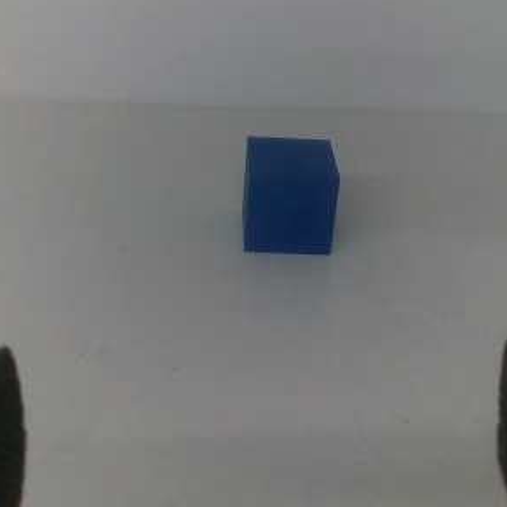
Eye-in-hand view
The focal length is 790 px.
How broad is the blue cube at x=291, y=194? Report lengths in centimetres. 5 centimetres
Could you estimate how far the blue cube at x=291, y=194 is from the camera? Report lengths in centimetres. 44 centimetres
